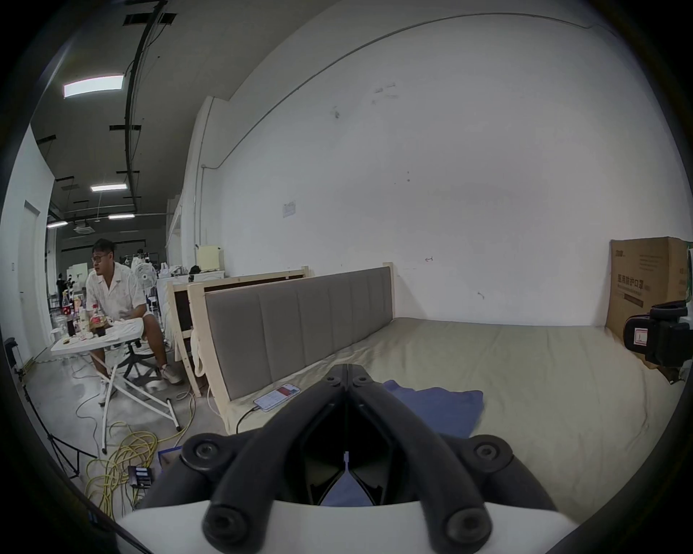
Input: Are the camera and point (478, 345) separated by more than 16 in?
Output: Yes
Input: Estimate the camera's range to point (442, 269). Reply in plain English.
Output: The picture puts point (442, 269) at a depth of 46.5 in.
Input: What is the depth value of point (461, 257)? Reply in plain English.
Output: Point (461, 257) is at a depth of 43.4 in.
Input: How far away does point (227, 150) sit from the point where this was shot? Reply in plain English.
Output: The depth of point (227, 150) is 121.5 in.
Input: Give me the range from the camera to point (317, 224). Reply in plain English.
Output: The range from the camera to point (317, 224) is 70.9 in.
